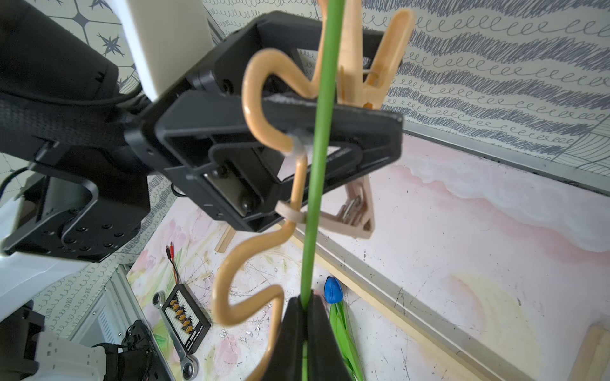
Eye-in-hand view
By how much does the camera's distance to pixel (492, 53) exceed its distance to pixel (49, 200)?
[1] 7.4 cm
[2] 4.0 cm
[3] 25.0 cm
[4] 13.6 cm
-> 4
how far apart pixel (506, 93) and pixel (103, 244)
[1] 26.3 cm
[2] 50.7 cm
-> 2
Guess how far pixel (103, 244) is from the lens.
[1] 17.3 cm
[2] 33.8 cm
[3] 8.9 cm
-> 1
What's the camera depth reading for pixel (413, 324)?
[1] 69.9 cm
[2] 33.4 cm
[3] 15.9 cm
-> 2
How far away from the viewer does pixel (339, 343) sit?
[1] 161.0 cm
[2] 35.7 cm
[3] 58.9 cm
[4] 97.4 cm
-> 2
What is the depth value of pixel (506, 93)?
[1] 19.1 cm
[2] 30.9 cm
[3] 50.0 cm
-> 2
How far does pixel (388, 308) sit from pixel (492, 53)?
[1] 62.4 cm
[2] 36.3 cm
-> 2
